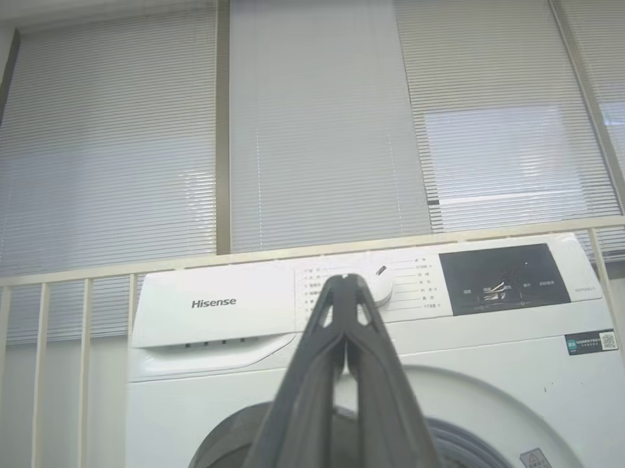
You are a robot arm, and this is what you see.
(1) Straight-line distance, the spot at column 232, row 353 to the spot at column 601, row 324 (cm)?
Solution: 41.6
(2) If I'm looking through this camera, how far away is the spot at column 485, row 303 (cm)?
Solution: 34.1
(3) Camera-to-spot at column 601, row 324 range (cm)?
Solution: 32.3
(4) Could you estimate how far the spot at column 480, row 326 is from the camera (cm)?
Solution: 33.8
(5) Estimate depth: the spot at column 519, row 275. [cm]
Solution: 34.3
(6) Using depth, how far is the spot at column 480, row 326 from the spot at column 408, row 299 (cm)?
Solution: 8.4
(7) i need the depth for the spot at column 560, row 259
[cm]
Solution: 34.1
